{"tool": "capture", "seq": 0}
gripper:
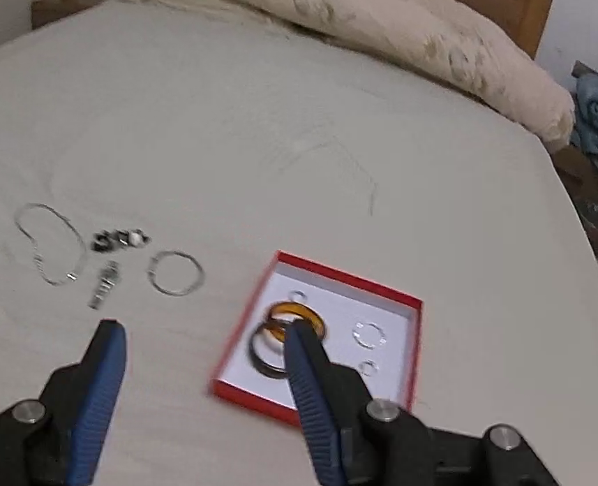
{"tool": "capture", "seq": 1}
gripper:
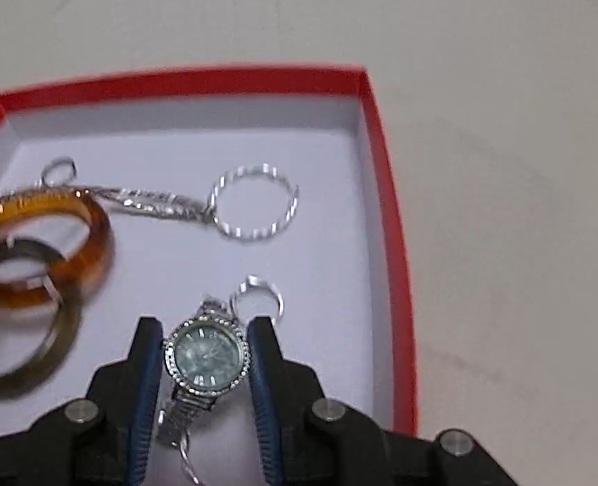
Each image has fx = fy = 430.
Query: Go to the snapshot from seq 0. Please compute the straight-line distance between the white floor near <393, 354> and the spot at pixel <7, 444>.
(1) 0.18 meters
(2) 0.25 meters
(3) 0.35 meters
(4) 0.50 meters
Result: 4
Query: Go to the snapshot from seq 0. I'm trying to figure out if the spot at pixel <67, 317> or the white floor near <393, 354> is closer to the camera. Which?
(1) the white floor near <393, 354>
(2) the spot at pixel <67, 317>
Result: 2
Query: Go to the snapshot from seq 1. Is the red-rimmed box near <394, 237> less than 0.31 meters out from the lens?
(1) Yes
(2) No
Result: 1
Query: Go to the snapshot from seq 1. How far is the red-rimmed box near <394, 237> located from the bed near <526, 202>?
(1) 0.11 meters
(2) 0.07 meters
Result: 1
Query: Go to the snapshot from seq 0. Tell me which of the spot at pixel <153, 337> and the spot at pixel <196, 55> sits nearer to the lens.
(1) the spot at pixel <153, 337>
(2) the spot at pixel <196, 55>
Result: 1
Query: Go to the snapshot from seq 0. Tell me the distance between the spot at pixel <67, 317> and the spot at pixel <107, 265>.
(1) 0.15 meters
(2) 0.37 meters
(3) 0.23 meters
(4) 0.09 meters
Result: 4
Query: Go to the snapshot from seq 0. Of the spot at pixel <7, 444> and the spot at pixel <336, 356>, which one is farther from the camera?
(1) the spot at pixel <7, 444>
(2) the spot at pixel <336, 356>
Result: 2
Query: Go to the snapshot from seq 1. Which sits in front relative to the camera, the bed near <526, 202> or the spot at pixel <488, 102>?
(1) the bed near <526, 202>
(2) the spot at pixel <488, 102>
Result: 1
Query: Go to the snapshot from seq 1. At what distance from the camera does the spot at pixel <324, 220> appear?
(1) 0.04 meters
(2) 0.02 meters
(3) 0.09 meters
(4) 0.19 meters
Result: 4
